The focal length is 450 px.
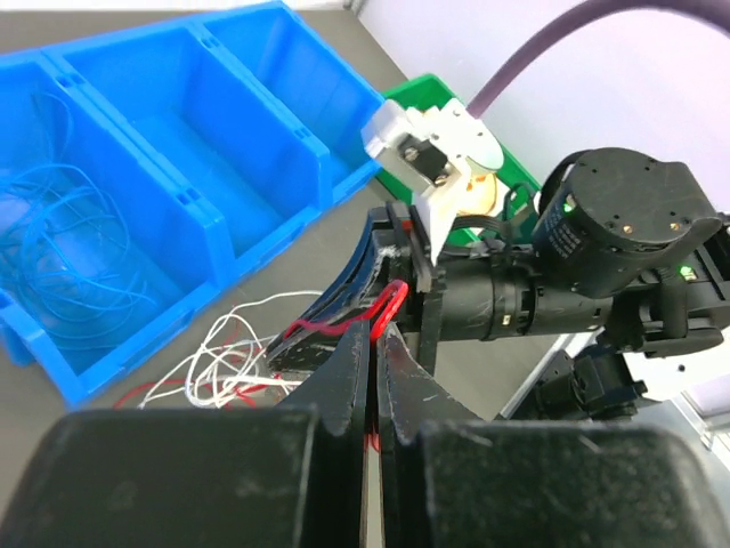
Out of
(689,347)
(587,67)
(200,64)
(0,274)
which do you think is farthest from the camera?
(587,67)

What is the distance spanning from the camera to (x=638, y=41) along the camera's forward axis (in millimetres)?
632

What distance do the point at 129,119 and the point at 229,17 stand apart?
0.160 m

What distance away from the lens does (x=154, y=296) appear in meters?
0.420

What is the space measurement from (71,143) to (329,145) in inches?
12.77

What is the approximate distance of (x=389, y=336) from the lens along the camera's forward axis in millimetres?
126

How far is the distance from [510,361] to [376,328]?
20.65 inches

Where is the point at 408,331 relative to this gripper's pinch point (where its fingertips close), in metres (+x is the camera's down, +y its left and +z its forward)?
(0.012, -0.020, 0.098)

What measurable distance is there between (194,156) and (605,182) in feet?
1.487

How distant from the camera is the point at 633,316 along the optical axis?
0.839 feet

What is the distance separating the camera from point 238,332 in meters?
0.447

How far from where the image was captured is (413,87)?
2.364ft

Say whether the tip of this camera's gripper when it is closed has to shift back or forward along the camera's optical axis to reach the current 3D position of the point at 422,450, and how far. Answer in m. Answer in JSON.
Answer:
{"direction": "back", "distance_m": 0.115}

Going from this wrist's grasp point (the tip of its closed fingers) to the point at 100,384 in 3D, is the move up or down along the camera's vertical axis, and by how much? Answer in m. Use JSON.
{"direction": "down", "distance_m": 0.060}

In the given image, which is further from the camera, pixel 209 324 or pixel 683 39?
pixel 683 39

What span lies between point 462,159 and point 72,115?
0.337 m

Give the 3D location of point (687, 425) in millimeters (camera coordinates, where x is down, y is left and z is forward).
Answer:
(245, -517, 719)

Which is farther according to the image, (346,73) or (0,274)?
(346,73)

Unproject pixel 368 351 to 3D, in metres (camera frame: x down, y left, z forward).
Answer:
(0.020, 0.000, 0.115)

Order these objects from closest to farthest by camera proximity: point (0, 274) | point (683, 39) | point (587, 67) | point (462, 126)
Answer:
point (462, 126) < point (0, 274) < point (683, 39) < point (587, 67)

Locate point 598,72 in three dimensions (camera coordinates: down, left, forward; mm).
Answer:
(-312, -351, 680)

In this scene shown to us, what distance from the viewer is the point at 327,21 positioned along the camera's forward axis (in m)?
0.810

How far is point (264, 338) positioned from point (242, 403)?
0.227ft

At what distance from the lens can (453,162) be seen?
212mm

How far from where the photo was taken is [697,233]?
0.682 feet

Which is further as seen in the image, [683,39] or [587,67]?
[587,67]

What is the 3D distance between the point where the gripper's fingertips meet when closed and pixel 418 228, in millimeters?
98
